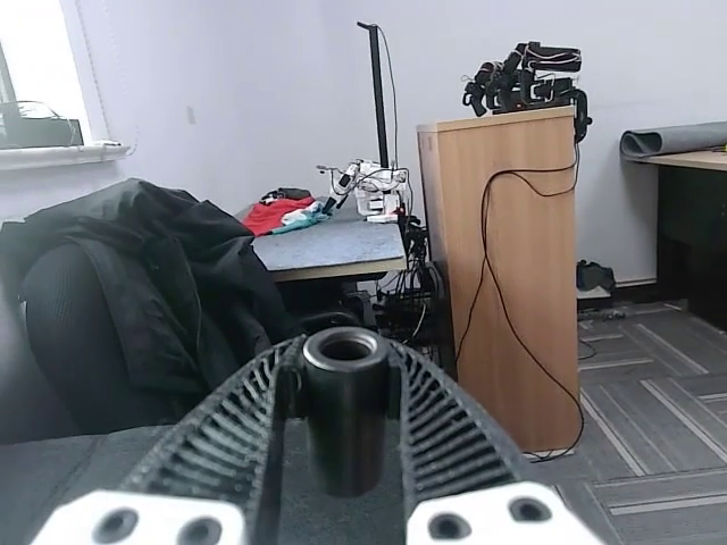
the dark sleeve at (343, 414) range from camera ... 12.1 cm
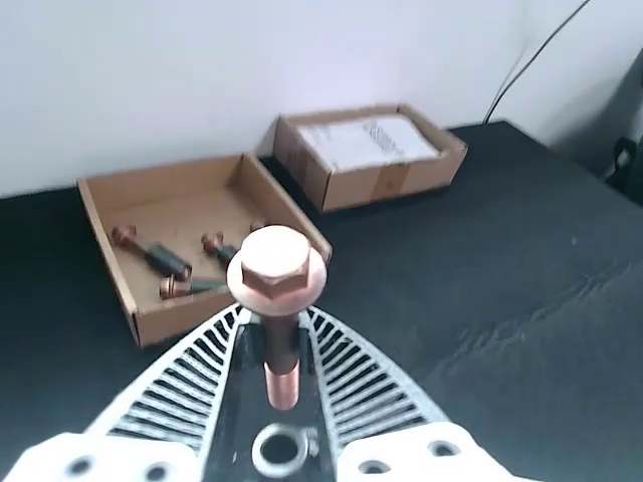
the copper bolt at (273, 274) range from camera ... 9.3 cm
